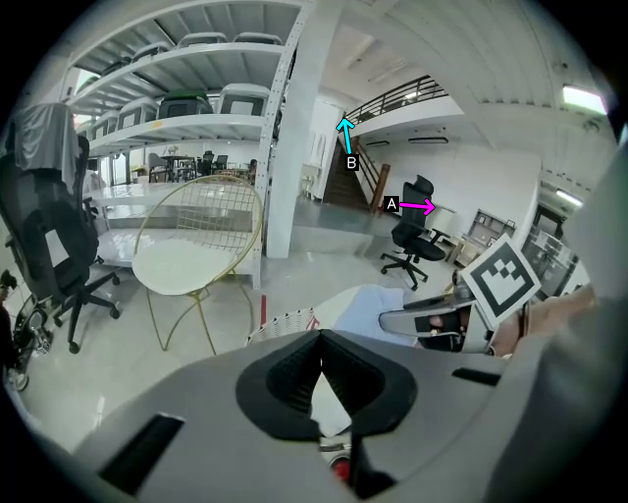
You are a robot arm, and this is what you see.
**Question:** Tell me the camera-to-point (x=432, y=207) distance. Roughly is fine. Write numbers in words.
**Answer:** Two hundred ninety-seven centimetres

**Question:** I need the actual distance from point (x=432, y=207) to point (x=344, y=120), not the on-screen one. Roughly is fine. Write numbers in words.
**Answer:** Five hundred thirty-three centimetres

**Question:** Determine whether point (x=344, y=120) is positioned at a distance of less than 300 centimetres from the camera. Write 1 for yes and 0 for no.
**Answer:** 0

